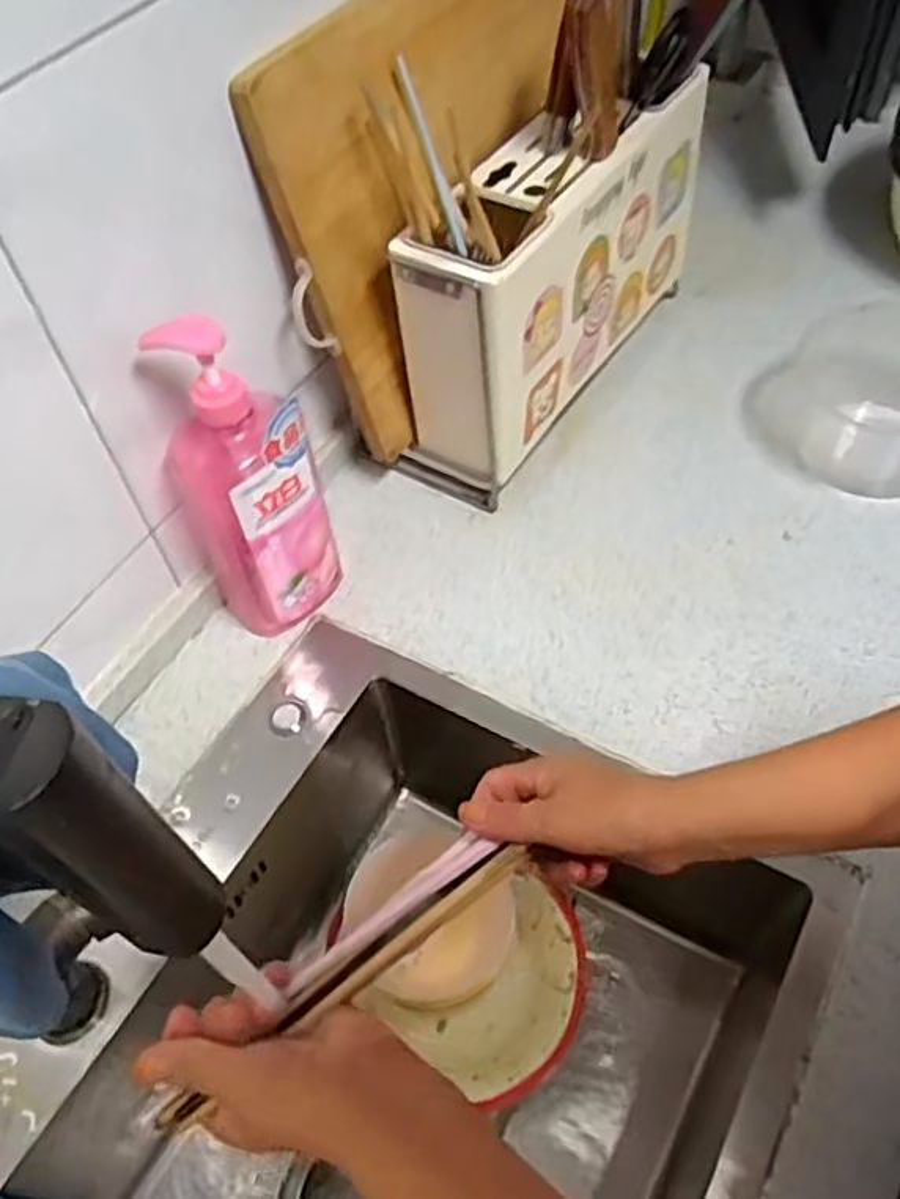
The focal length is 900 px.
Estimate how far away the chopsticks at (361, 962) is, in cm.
46.4
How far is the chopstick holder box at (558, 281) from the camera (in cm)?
80.5
